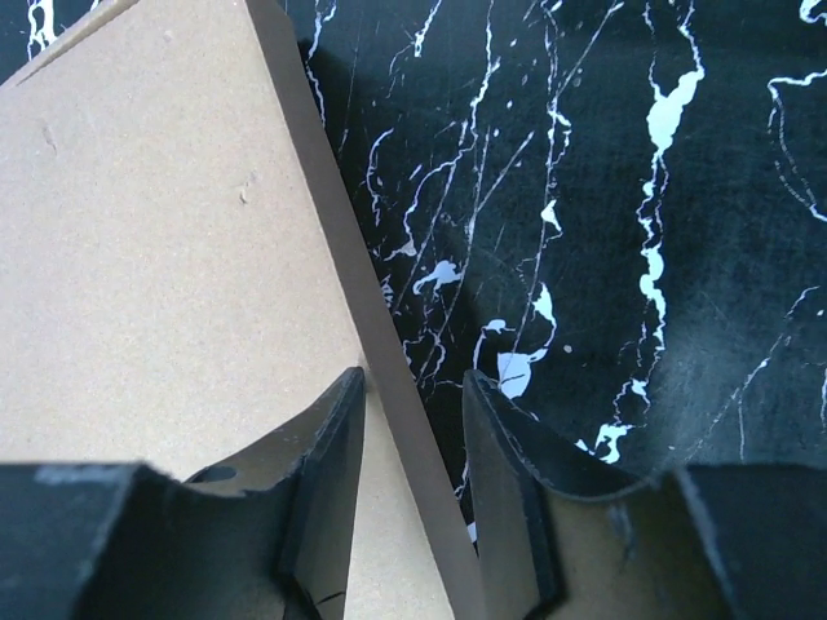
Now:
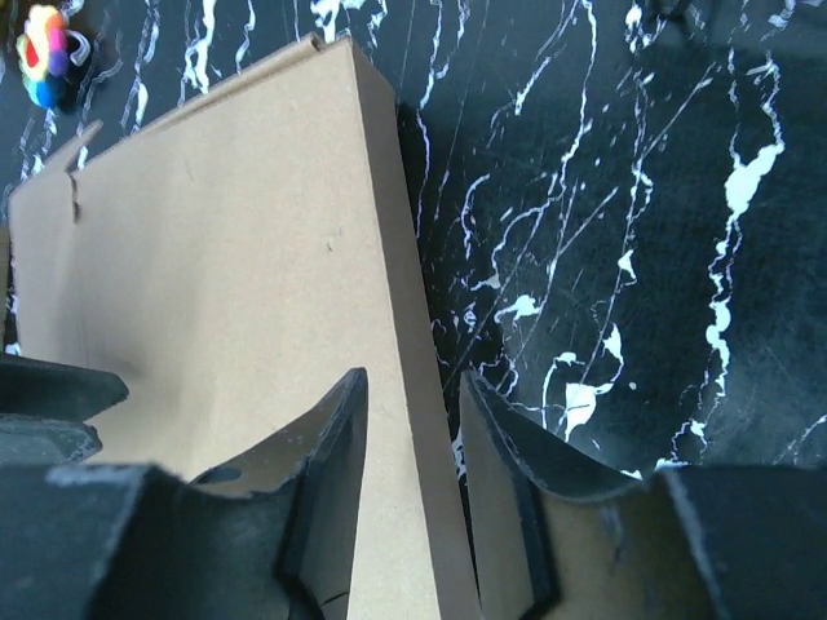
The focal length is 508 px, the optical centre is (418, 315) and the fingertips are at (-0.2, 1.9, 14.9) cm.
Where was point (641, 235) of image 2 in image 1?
[563, 182]
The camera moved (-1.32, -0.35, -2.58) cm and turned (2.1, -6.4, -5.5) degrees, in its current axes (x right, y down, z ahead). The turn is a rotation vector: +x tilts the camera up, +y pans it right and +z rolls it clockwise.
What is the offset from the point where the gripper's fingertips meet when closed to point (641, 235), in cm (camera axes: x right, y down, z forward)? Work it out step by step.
Match in image 1: (563, 182)
Lens distortion: small
Without the rotation = (563, 182) rotated by (-2.1, 6.4, 5.5) degrees = (637, 214)
Shift in y = 214 - 235 = -21 px
Pixels from centre = 214 - 315 = -101 px
Depth = (focal length * move down - pixels from centre * move ahead) / shift = (508 * (-0.35) - (-101) * (-2.58)) / (-21) = (-177.8 - 260.58) / (-21) = -438.38 / (-21) = 20.9 cm
Right of the camera = (x - centre x) * depth / focal length = (641 - 418) * 20.9 / 508 = 9.2 cm
Down from the camera = (y - centre y) * depth / focal length = (235 - 315) * 20.9 / 508 = -3.3 cm
From the fingertips = (right, down, depth) - fingertips = (9.2, -3.3, 20.9) - (-0.2, 1.9, 14.9) = (9.4, -5.2, 6.0) cm
Would the fingertips close on that exact spot? no
